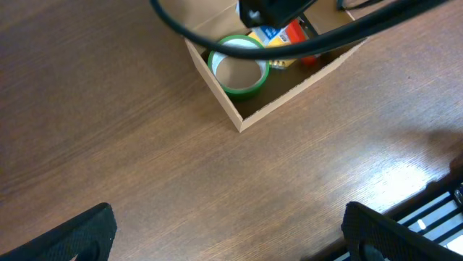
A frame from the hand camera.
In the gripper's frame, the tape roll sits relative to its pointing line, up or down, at 1.5 inches up.
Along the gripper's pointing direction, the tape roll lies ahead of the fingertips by 11.8 inches.
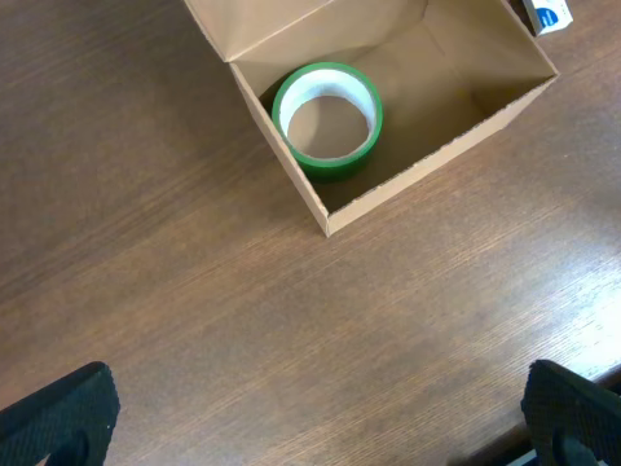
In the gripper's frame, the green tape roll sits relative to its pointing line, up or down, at 1.3 inches up.
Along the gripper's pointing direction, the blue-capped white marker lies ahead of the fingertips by 14.2 inches.
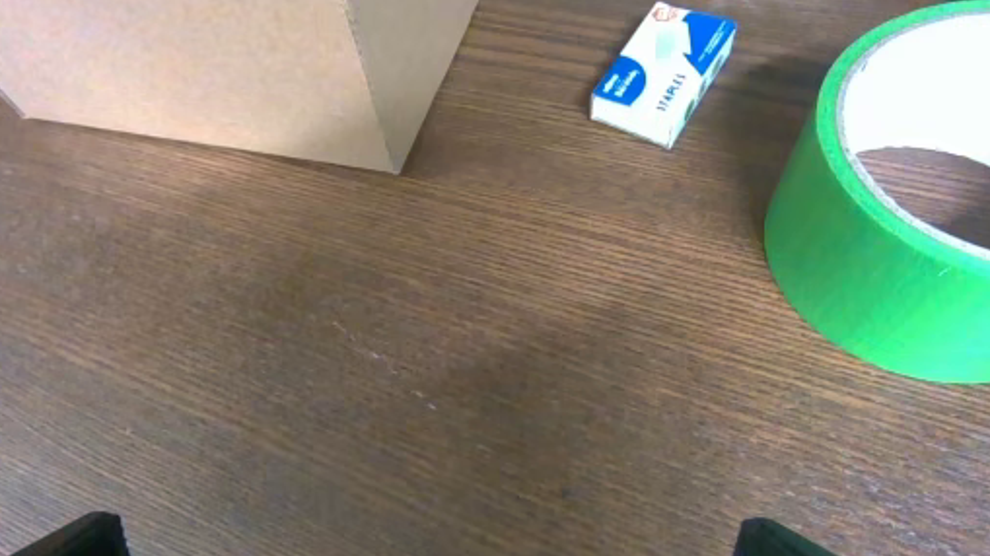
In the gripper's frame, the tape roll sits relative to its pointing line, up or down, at 0.4 inches up.
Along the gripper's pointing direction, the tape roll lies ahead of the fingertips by 2.6 inches.
